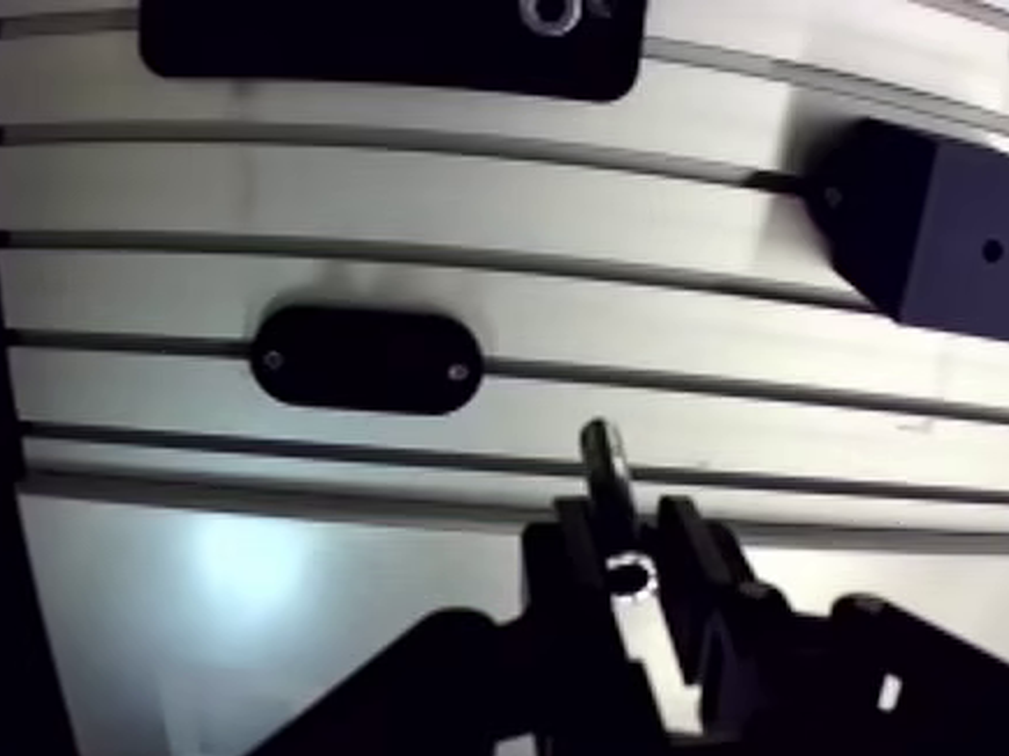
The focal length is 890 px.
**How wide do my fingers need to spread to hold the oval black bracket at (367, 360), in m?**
0.045m.

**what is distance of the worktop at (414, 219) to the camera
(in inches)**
14.6in.

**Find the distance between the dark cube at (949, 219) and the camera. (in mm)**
298mm.

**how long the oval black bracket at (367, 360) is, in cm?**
10.5cm.

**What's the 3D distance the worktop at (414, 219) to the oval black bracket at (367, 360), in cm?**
6.4cm.

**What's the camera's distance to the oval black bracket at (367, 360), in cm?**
38.5cm.

